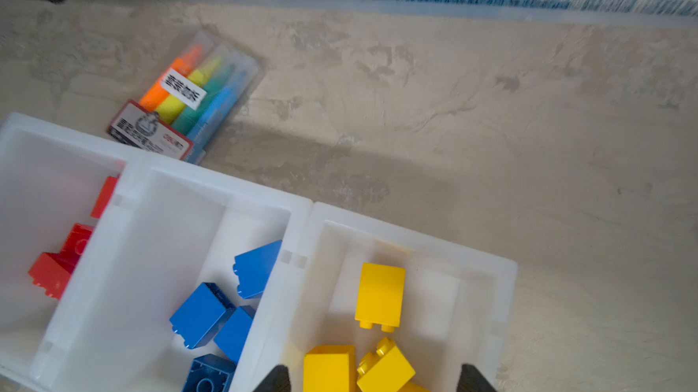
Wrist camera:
Prompt: If a laser dot intended for the blue lego at column 211, row 371 fell on the yellow brick at column 382, row 279, would the dot be off to the left or right of where it should be?
Response: right

Prompt: If I poke the right side of the yellow brick at column 382, row 279, as seen in the image, does it move closer to the blue lego at column 211, row 371?
Response: yes

Prompt: Discarding the one that sits higher in the picture, which of the yellow brick at column 382, row 279 or the blue lego at column 211, row 371 is kept?
Response: the blue lego

Prompt: Scanning this photo from top to bottom, which do you reach first, the yellow brick at column 382, row 279 or the blue lego at column 211, row 371?
Response: the yellow brick

